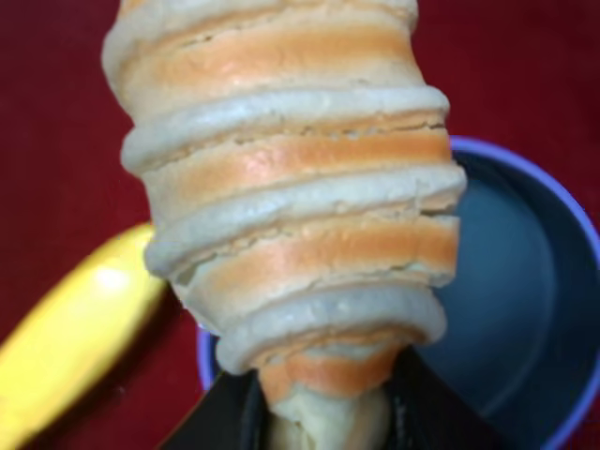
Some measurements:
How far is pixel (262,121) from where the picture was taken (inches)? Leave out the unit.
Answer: 3.3
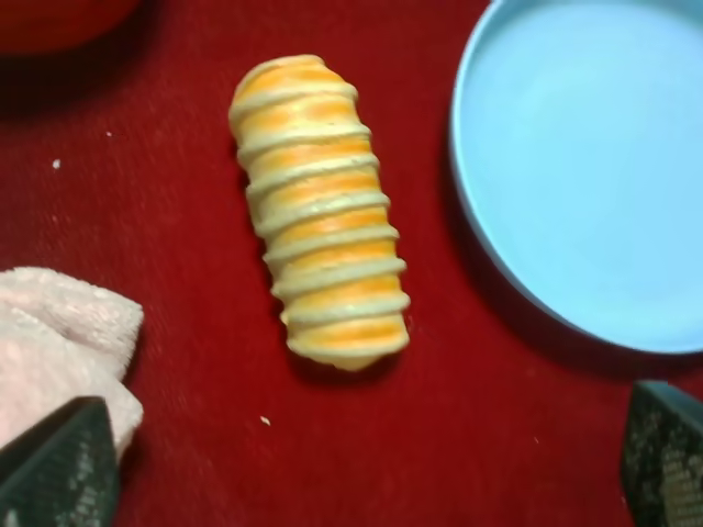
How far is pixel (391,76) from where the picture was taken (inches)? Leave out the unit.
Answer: 13.7
